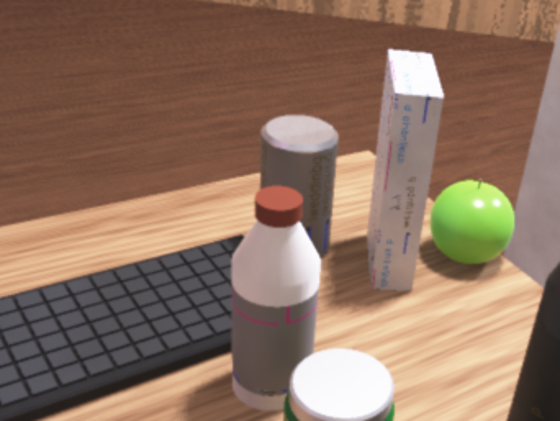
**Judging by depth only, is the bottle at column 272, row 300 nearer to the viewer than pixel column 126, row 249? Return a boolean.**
true

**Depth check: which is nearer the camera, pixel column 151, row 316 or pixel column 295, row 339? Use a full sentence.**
Out of pixel column 151, row 316 and pixel column 295, row 339, closest to the camera is pixel column 295, row 339.

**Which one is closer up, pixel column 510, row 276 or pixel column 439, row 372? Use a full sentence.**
Of pixel column 510, row 276 and pixel column 439, row 372, the one in front from the camera's view is pixel column 439, row 372.

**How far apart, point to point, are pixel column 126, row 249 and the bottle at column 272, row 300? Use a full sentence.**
The actual distance between pixel column 126, row 249 and the bottle at column 272, row 300 is close to 25.7 centimetres.

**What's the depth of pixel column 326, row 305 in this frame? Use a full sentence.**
The picture puts pixel column 326, row 305 at a depth of 67.2 centimetres.

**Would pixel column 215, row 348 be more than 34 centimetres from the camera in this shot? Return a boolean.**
true

